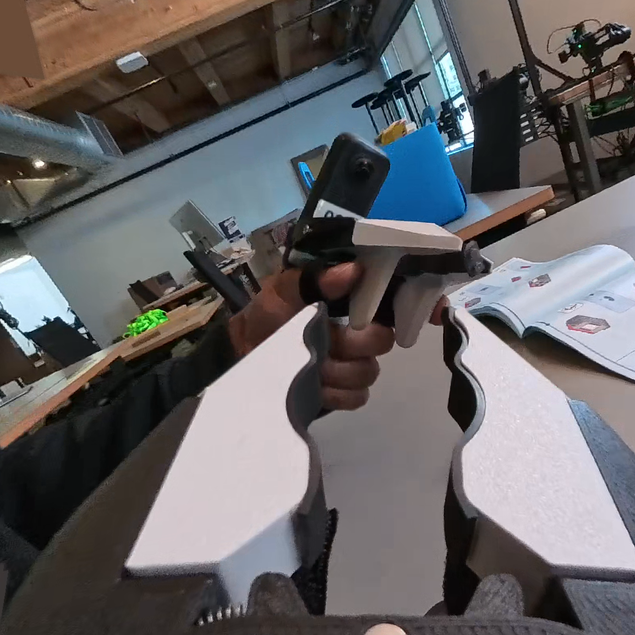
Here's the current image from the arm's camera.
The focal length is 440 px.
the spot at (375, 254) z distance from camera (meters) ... 0.241
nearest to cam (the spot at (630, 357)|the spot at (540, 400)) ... spot at (540, 400)
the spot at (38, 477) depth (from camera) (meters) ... 0.310
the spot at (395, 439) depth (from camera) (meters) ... 0.303
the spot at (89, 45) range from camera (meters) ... 4.412
